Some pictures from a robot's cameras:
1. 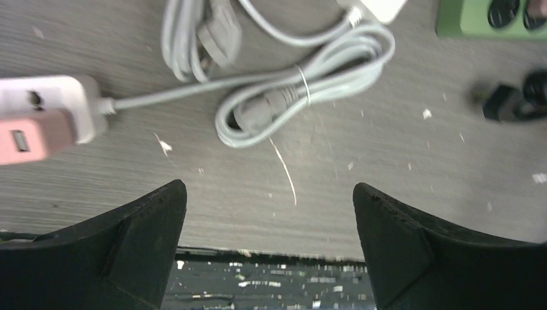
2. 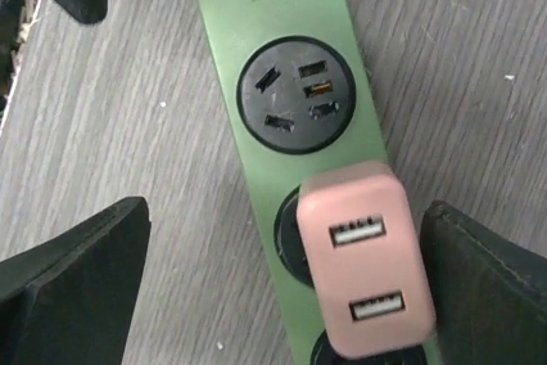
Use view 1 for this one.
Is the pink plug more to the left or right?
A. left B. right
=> A
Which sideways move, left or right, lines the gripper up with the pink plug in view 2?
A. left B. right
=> B
